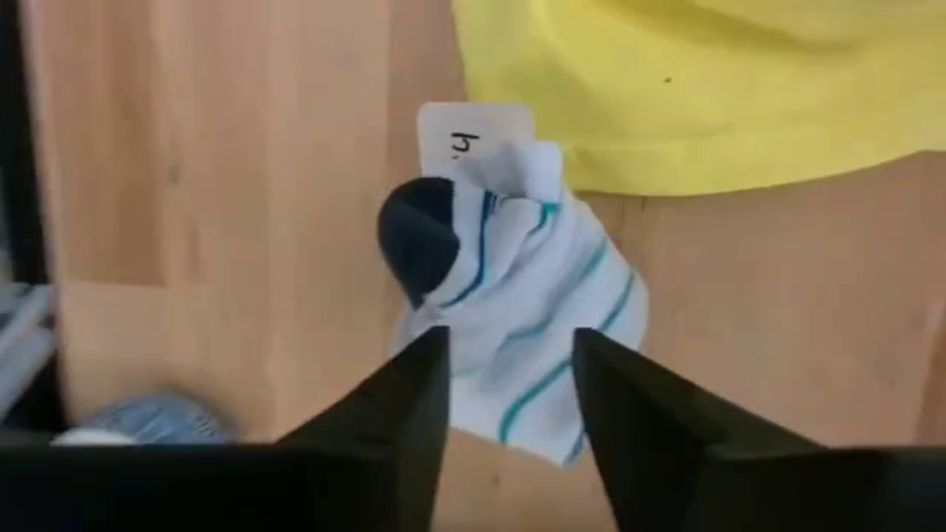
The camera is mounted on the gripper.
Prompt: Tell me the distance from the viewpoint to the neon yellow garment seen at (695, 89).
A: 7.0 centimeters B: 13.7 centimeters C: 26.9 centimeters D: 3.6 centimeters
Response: B

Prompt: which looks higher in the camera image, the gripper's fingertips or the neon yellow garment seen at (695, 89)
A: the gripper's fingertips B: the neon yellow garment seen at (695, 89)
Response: B

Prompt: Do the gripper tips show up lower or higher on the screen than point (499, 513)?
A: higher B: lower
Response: A

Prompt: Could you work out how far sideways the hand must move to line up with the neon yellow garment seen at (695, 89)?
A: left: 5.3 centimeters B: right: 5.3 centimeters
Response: B

